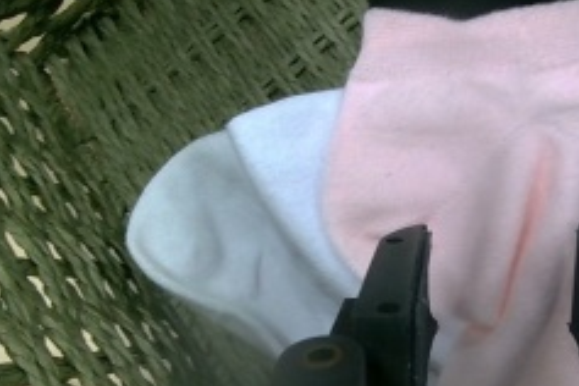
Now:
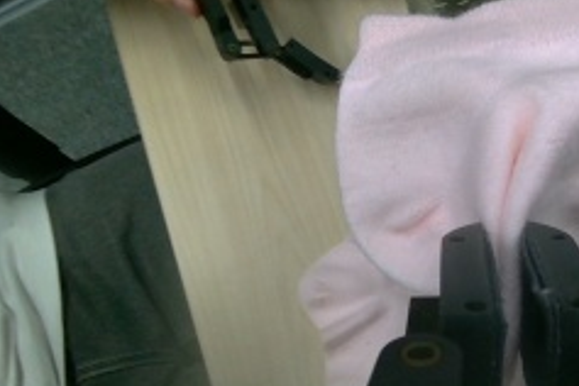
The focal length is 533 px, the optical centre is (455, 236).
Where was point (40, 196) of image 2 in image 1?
out of view
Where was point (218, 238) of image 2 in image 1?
out of view
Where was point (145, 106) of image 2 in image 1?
out of view
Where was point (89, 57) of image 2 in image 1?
out of view
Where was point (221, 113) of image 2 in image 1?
out of view
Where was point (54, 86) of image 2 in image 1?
out of view
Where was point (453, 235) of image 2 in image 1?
moved
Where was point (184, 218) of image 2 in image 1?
out of view
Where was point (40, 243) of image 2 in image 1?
out of view
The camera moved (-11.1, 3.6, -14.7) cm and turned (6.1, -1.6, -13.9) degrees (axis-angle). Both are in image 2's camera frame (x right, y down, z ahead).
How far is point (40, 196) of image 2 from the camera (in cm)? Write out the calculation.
In image 1: out of view, so can't triangulate
Depth by eye: about 44.5 cm
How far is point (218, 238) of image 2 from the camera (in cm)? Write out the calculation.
In image 1: out of view, so can't triangulate
Depth by eye: about 34.1 cm
